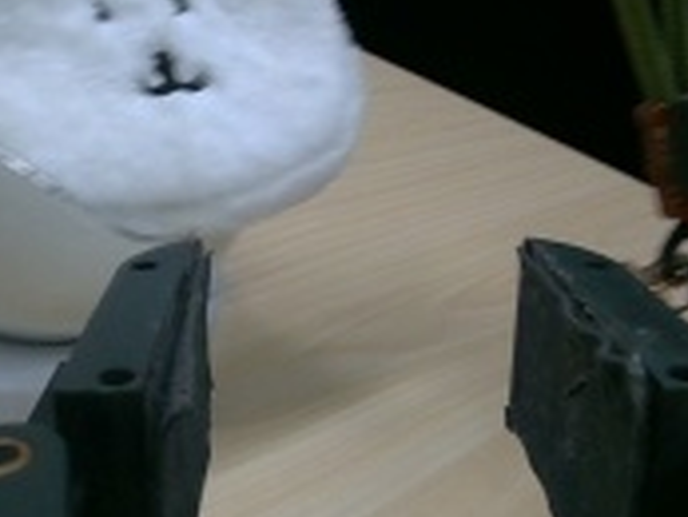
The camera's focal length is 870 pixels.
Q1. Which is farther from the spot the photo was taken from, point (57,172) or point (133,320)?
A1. The more distant is point (57,172).

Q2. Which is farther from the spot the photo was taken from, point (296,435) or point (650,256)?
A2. The more distant is point (650,256).

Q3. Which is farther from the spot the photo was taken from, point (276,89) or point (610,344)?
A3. The more distant is point (276,89).

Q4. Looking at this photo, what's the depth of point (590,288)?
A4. That's 0.092 m.

